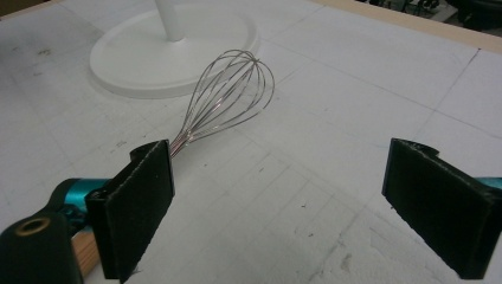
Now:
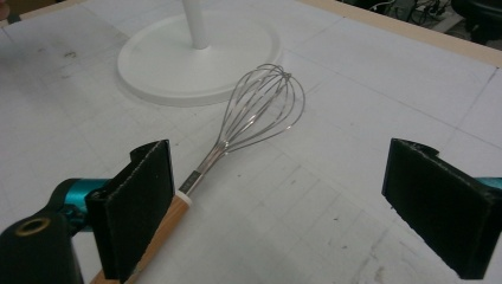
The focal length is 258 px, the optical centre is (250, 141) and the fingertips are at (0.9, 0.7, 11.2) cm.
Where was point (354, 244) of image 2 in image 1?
[321, 231]
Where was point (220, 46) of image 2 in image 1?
[195, 38]
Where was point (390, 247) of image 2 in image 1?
[359, 234]
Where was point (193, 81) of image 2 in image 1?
[164, 72]
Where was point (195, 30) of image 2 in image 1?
[169, 23]
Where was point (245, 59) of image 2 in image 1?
[220, 50]
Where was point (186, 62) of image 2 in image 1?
[159, 54]
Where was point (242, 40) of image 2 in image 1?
[217, 31]
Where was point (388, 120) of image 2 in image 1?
[364, 104]
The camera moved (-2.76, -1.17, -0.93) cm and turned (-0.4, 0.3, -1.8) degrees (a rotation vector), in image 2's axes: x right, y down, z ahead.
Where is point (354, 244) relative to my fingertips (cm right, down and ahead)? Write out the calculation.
Match in image 1: (321, 231)
Lens distortion: small
Corrected for the turn = (321, 231) rotated by (0.4, -0.3, 1.8) degrees = (317, 231)
Parallax in x = 317 − 354 = -37 px
Pixels from centre = 317 − 250 = 67 px
Depth = (focal length × move right − pixels from centre × move ahead) / parallax = (258 × (-2.76) − 67 × (-0.93)) / (-37) = (-712.08 − (-62.31)) / (-37) = -649.77 / (-37) = 17.6 cm
Right of the camera = (x − centre x) × depth / focal length = (354 − 250) × 17.6 / 258 = 7.1 cm
Down from the camera = (y − centre y) × depth / focal length = (244 − 141) × 17.6 / 258 = 7.0 cm
From the fingertips = (right, down, depth) − fingertips = (7.1, 7.0, 17.6) − (0.9, 0.7, 11.2) = (6.2, 6.3, 6.4) cm
Between the fingers? no
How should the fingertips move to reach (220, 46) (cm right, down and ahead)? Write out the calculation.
Match in image 1: (195, 38)
Lens distortion: small
Corrected for the turn = (195, 38) rotated by (0.4, -0.3, 1.8) degrees = (197, 34)
Parallax in x = 197 − 220 = -23 px
Pixels from centre = 197 − 250 = -53 px
Depth = (focal length × move right − pixels from centre × move ahead) / parallax = (258 × (-2.76) − (-53) × (-0.93)) / (-23) = (-712.08 − 49.29) / (-23) = -761.37 / (-23) = 33.1 cm
Right of the camera = (x − centre x) × depth / focal length = (220 − 250) × 33.1 / 258 = -3.8 cm
Down from the camera = (y − centre y) × depth / focal length = (46 − 141) × 33.1 / 258 = -12.2 cm
From the fingertips = (right, down, depth) − fingertips = (-3.8, -12.2, 33.1) − (0.9, 0.7, 11.2) = (-4.7, -12.9, 21.9) cm
Between the fingers? no
